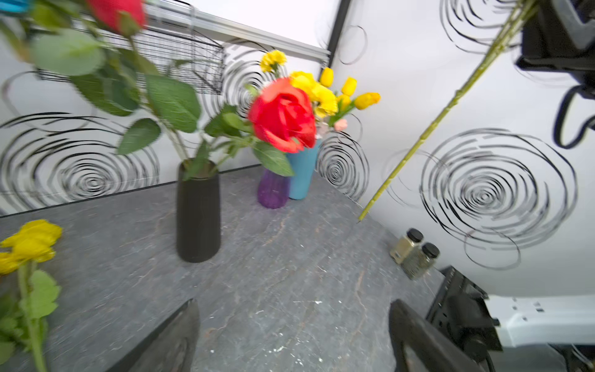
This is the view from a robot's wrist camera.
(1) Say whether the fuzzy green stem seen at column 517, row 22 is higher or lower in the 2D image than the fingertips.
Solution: higher
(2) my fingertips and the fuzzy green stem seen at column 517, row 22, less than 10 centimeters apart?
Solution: no
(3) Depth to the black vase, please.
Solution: 37.4 centimeters
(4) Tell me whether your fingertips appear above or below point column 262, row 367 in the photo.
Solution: above
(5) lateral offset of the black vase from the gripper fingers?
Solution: left by 17.3 centimeters
